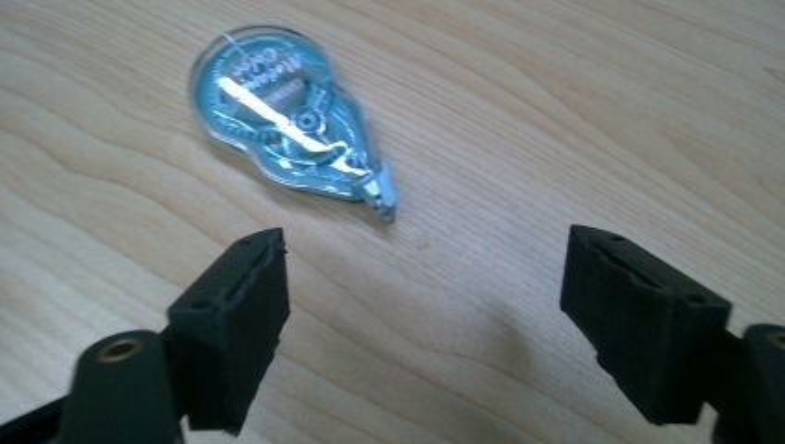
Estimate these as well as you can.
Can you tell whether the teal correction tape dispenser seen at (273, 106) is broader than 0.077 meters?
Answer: No.
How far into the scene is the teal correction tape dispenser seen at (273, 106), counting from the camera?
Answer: 5.2 inches.
